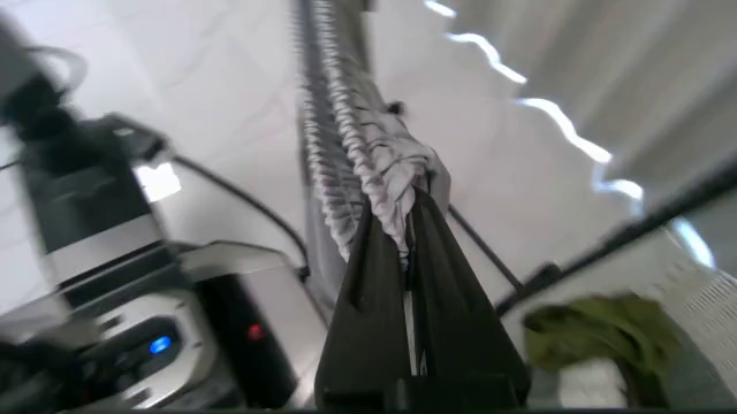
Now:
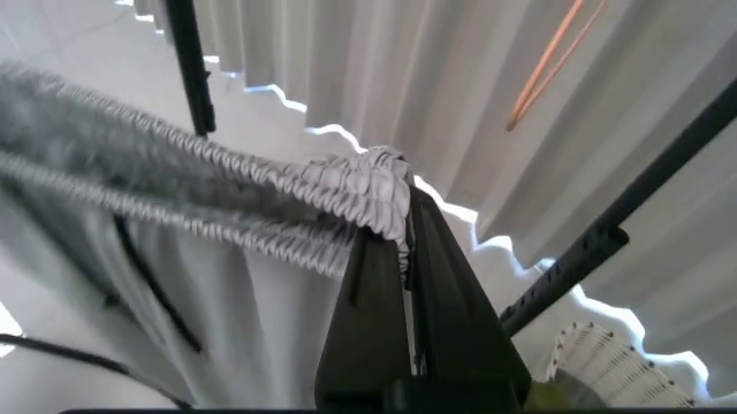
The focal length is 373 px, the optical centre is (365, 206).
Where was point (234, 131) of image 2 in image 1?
[377, 28]
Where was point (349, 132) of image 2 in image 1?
[490, 45]
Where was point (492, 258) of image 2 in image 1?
[613, 202]
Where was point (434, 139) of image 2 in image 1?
[586, 63]
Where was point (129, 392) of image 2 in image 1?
[266, 231]
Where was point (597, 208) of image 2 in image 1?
out of view
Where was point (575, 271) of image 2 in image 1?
[723, 184]
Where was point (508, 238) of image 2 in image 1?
[638, 187]
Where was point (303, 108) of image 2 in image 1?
[448, 14]
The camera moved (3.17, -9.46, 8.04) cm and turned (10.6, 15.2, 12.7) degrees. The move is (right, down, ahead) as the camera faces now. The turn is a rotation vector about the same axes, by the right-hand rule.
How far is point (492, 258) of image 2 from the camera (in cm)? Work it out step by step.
Same point in image 1: (613, 202)
Lens distortion: small
Without the rotation = (613, 202) rotated by (-10.6, -15.2, -12.7) degrees = (491, 229)
Shift in y = 229 - 258 = -29 px
Pixels from centre = 229 - 206 = 23 px
Depth = (focal length * move down - pixels from centre * move ahead) / shift = (373 * (-9.46) - 23 * 8.04) / (-29) = (-3528.58 - 184.92) / (-29) = -3713.5 / (-29) = 128.1 cm
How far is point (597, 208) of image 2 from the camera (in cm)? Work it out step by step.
Same point in image 1: out of view, so can't triangulate
Depth ≈ 102.2 cm
